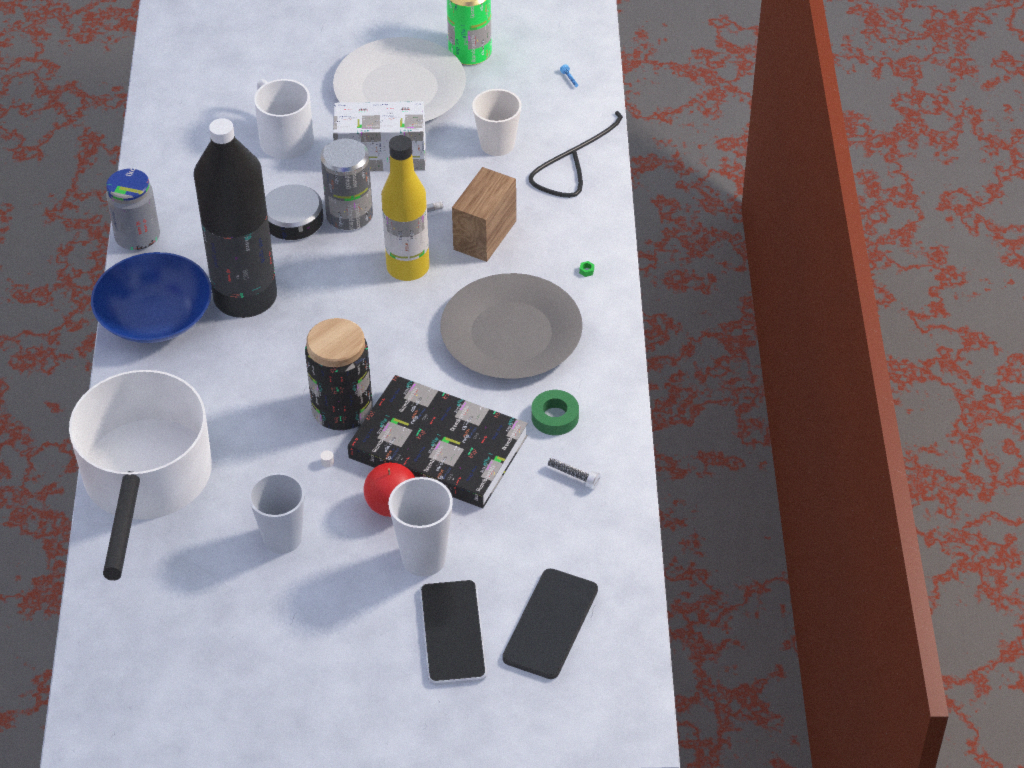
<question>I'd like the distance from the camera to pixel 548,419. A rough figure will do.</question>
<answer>10 feet</answer>
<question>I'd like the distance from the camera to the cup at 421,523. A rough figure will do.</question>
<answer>9 feet</answer>
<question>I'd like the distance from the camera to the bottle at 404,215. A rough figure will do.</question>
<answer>10 feet</answer>
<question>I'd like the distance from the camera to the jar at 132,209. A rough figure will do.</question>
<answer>10 feet</answer>
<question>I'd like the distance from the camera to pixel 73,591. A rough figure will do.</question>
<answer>9 feet</answer>
